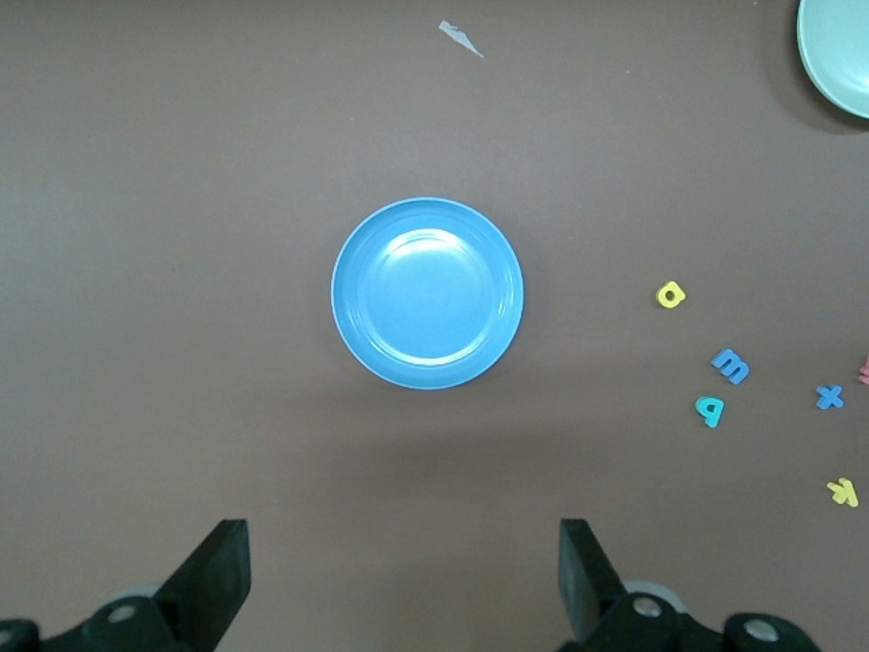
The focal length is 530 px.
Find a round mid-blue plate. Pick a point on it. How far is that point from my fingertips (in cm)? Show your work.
Where the fingertips would meet: pixel (405, 531), depth ~ 16.4 cm
Round mid-blue plate: pixel (427, 279), depth ~ 55.7 cm
Ahead = object depth - fingertip depth = 55.7 - 16.4 = 39.3 cm
Right of the fingertips ~ -0.2 cm
Down from the fingertips ~ -11.8 cm
Distance = sqrt(ahead**2 + right**2 + down**2) = sqrt(39.3**2 + (-0.2)**2 + (-11.8)**2) = 41.0 cm
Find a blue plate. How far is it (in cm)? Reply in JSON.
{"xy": [831, 26], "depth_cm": 51.5}
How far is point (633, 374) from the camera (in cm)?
57.0
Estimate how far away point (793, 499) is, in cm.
58.3
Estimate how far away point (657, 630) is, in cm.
9.7
